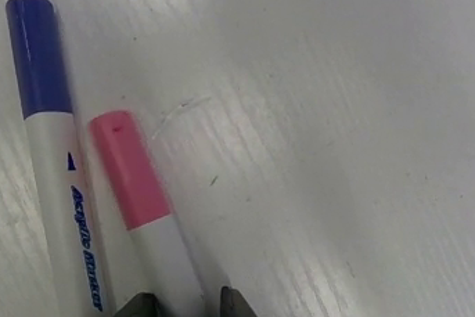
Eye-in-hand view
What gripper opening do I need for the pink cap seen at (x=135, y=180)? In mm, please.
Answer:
12
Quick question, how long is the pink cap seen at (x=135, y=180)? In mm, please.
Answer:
30
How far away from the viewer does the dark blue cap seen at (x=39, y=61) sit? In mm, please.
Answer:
137
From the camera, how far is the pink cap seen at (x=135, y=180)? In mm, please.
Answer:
142
